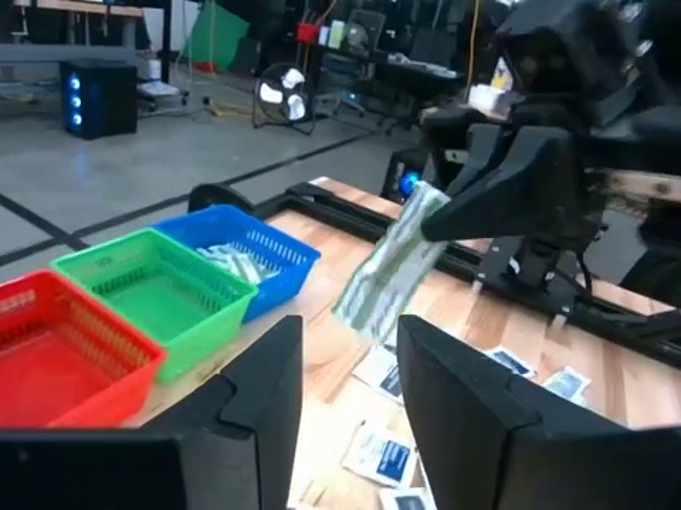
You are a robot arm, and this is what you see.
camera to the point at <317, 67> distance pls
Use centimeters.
roughly 467.7 centimeters
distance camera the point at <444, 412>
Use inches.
roughly 3.1 inches
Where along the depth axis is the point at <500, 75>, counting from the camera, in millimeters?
roughly 2495 millimeters
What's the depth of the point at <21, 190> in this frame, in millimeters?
roughly 2361 millimeters
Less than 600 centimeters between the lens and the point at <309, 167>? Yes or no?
yes
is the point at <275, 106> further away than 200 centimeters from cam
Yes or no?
yes
